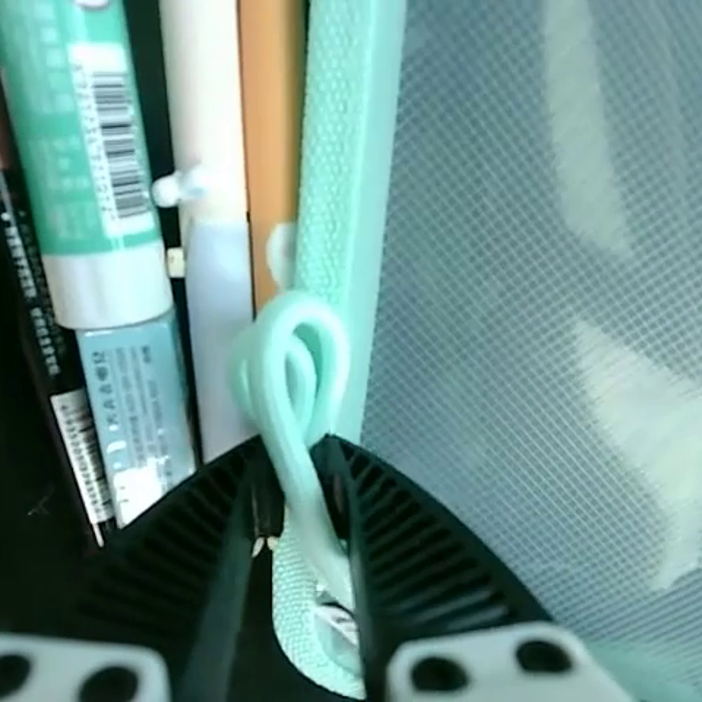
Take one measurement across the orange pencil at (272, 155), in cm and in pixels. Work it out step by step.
Real size ≈ 1.1 cm
Endpoints: (244, 155), (299, 155)
Size in the image = 299 − 244 = 55 px
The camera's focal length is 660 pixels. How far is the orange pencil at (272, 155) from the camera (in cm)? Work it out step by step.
Depth = focal length × real size / size in the image = 660 × 1.1 / 55 = 13.2 cm
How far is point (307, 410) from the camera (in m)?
0.135
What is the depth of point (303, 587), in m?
0.152
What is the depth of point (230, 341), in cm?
14.2
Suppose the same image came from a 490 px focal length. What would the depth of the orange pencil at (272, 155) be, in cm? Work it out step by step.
Depth = focal length × real size / size in the image = 490 × 1.1 / 55 = 9.8 cm
